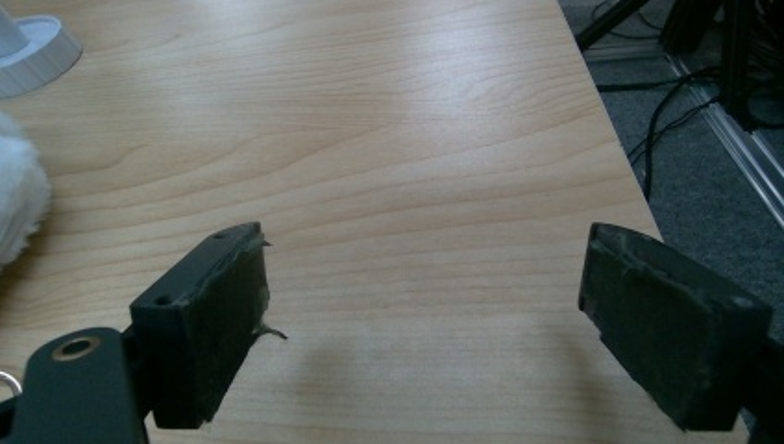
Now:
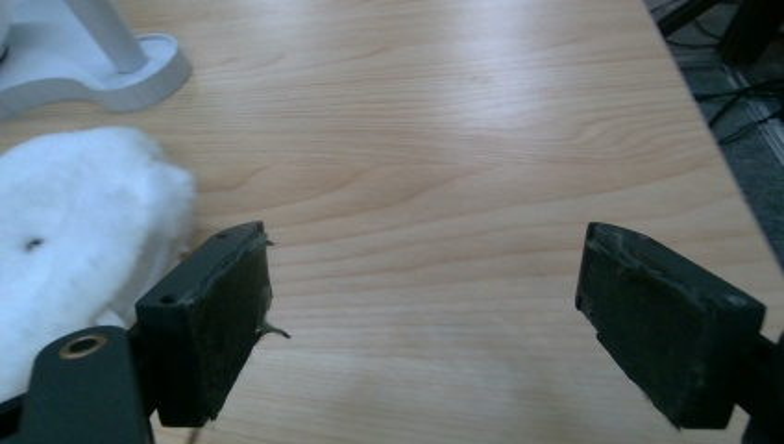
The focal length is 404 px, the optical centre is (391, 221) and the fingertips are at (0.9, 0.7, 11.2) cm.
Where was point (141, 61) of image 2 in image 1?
[20, 45]
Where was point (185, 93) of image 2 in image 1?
[71, 76]
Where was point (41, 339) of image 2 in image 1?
out of view
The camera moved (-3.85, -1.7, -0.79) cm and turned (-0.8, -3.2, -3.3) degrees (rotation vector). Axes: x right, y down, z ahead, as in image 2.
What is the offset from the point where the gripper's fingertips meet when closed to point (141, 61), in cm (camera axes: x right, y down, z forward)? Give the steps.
Match in image 1: (20, 45)
Lens distortion: small
Corrected for the turn = (20, 45) rotated by (0.8, 3.2, 3.3) degrees = (68, 27)
Parallax in x = 68 - 141 = -73 px
Pixels from centre = 68 - 391 = -323 px
Depth = (focal length * move right - pixels from centre * move ahead) / parallax = (404 * (-3.85) - (-323) * (-0.79)) / (-73) = (-1555.4 - 255.17) / (-73) = -1810.57 / (-73) = 24.8 cm
Right of the camera: about -15.5 cm
Down from the camera: about -10.0 cm
From the fingertips = (right, down, depth) - fingertips = (-15.5, -10.0, 24.8) - (0.9, 0.7, 11.2) = (-16.4, -10.7, 13.6) cm
Between the fingers? no
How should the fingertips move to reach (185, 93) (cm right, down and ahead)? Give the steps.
Match in image 1: (71, 76)
Lens distortion: small
Corrected for the turn = (71, 76) rotated by (0.8, 3.2, 3.3) degrees = (113, 59)
Parallax in x = 113 - 185 = -72 px
Pixels from centre = 113 - 391 = -278 px
Depth = (focal length * move right - pixels from centre * move ahead) / parallax = (404 * (-3.85) - (-278) * (-0.79)) / (-72) = (-1555.4 - 219.62) / (-72) = -1775.02 / (-72) = 24.7 cm
Right of the camera = (x - centre x) * depth / focal length = (185 - 391) * 24.7 / 404 = -12.6 cm
Down from the camera = (y - centre y) * depth / focal length = (93 - 221) * 24.7 / 404 = -7.8 cm
From the fingertips = (right, down, depth) - fingertips = (-12.6, -7.8, 24.7) - (0.9, 0.7, 11.2) = (-13.5, -8.5, 13.5) cm
Between the fingers? no
